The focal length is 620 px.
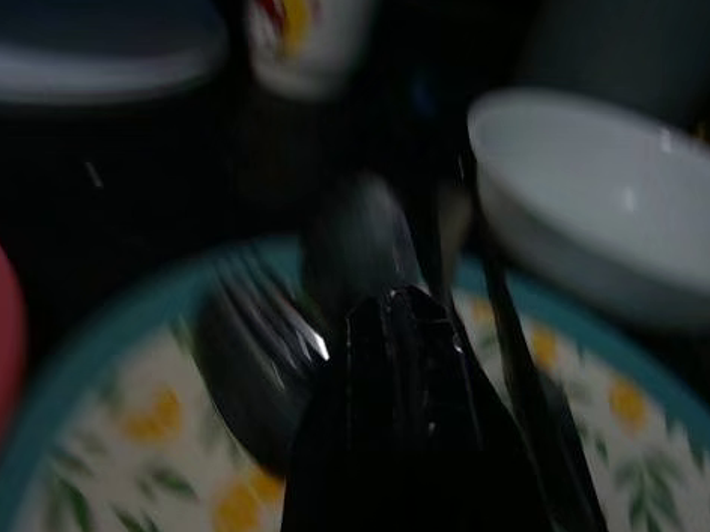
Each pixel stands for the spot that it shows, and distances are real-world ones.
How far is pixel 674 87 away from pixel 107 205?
0.31 m

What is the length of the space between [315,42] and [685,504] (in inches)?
11.53

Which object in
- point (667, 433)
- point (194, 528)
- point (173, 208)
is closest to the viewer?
point (194, 528)

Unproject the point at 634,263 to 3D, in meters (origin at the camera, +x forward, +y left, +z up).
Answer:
(0.218, -0.099, 0.001)

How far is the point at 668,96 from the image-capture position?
34.5cm

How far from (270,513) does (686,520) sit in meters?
0.12

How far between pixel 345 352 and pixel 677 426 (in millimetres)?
166

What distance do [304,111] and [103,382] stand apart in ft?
0.78

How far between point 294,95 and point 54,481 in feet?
0.94

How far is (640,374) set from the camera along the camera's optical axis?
21.7 cm

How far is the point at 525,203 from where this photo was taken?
232 mm

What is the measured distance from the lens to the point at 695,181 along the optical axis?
0.31 metres

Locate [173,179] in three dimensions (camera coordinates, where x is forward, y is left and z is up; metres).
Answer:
(0.280, 0.084, 0.040)

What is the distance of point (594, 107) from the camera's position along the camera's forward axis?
337 millimetres

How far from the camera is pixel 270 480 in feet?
0.52

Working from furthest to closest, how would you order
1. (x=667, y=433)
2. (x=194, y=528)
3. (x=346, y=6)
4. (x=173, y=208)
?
1. (x=346, y=6)
2. (x=173, y=208)
3. (x=667, y=433)
4. (x=194, y=528)

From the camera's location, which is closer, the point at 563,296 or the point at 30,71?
the point at 563,296

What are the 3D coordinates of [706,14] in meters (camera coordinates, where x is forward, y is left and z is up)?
(0.312, -0.184, 0.132)

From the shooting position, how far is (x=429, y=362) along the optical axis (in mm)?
79

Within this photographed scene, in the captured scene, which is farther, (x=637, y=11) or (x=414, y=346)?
(x=637, y=11)

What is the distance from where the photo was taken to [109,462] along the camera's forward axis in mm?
149

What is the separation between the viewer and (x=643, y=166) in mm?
325
